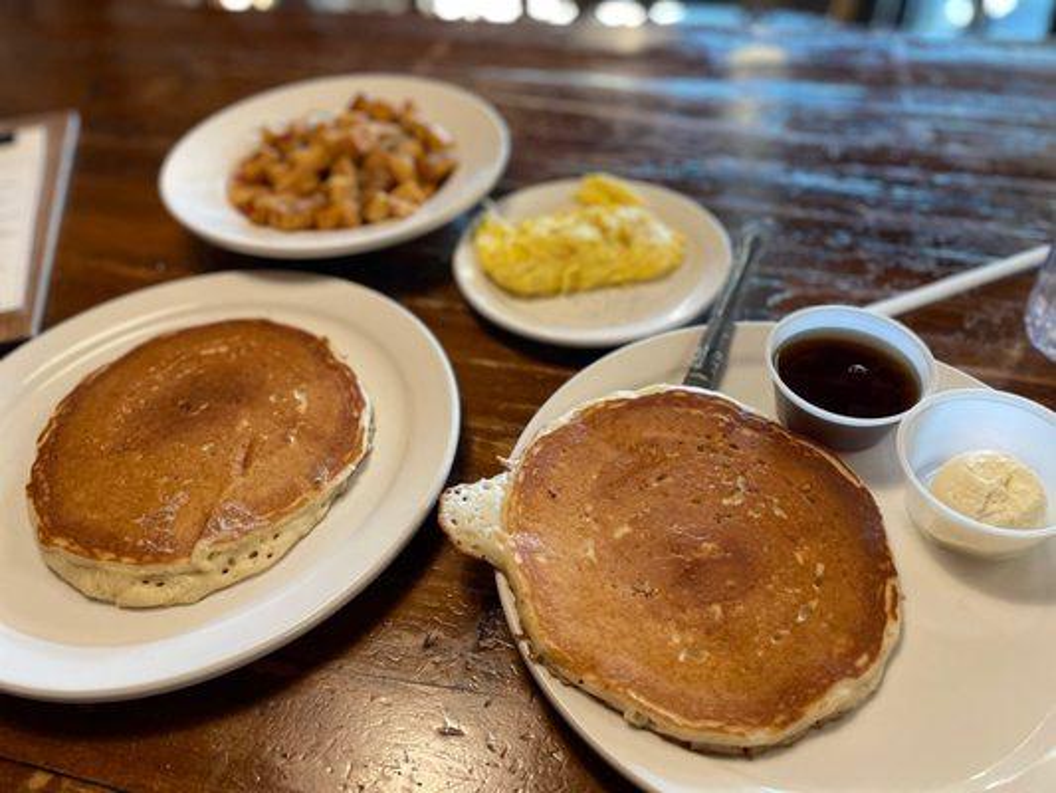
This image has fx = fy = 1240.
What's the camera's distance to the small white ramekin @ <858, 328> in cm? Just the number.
56.8
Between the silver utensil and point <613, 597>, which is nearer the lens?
point <613, 597>
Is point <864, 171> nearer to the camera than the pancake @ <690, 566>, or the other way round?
pancake @ <690, 566>
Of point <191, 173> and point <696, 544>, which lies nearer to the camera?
point <696, 544>
